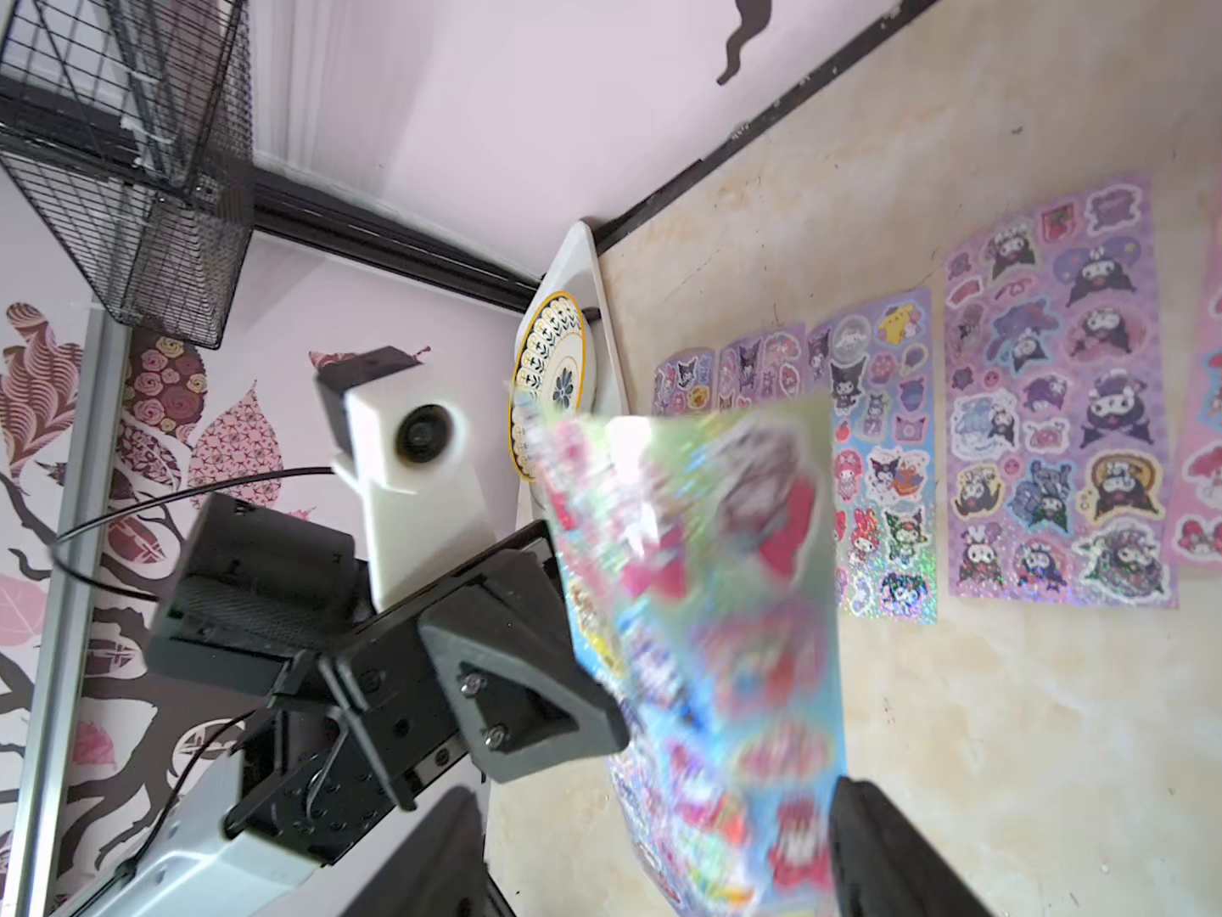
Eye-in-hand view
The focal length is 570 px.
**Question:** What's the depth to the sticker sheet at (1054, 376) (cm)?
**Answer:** roughly 25.3 cm

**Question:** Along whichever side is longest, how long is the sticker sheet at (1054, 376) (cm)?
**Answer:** roughly 17.1 cm

